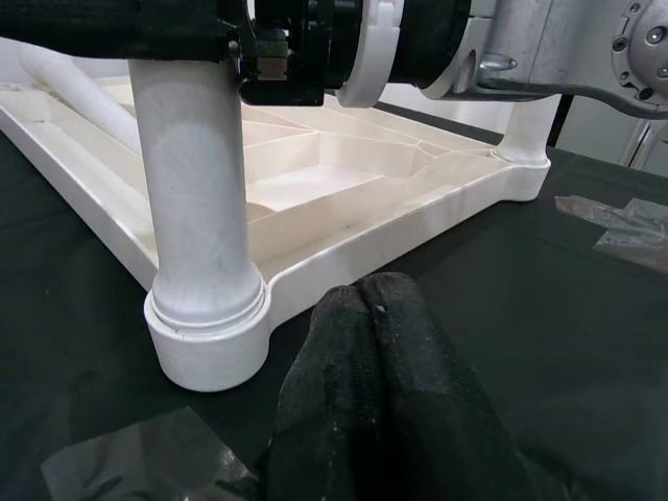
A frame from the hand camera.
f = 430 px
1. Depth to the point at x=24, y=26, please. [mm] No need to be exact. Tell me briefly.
Roughly 68 mm.
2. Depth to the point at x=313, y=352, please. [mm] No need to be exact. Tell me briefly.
Roughly 69 mm.
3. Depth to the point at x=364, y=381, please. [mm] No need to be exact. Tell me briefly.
Roughly 63 mm.
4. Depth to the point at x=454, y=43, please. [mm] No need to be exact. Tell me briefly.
Roughly 103 mm.
